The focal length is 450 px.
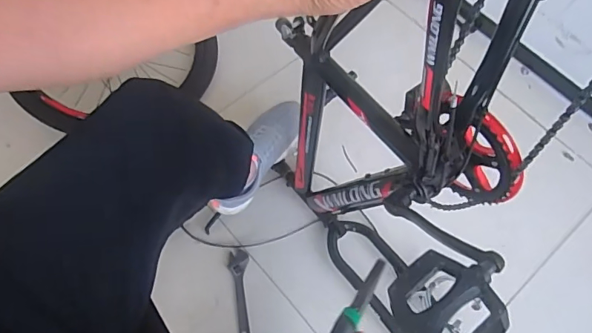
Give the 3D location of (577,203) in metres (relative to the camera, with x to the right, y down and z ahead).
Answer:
(0.678, 0.090, 1.094)

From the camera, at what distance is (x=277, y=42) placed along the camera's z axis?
1193 mm

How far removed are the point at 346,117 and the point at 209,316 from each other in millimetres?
586

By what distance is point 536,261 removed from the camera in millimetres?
1039

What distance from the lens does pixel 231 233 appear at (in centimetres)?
103.1

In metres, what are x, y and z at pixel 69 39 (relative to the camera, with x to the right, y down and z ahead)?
(-0.140, -0.079, 0.278)

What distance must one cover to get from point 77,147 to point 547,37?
1.12 meters

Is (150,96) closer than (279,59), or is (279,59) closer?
(150,96)

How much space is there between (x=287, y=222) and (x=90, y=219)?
61.2 cm

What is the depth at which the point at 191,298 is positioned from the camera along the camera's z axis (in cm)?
97.5

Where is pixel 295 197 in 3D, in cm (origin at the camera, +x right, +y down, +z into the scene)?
(-0.1, 7.5, 108.0)

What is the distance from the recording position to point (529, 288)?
40.05 inches

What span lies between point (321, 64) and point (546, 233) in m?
0.75

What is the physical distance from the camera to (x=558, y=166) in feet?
3.64

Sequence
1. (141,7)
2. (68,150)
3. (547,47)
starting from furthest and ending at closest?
(547,47)
(68,150)
(141,7)

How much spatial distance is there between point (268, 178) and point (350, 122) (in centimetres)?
27.0

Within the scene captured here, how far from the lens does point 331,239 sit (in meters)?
1.01

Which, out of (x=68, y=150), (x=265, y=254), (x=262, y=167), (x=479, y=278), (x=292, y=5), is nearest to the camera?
(x=292, y=5)

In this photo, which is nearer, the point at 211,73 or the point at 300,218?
the point at 300,218

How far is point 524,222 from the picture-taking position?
107.4 cm

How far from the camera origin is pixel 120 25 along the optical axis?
0.29 metres

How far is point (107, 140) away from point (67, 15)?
10.47 inches

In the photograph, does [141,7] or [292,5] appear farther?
[292,5]
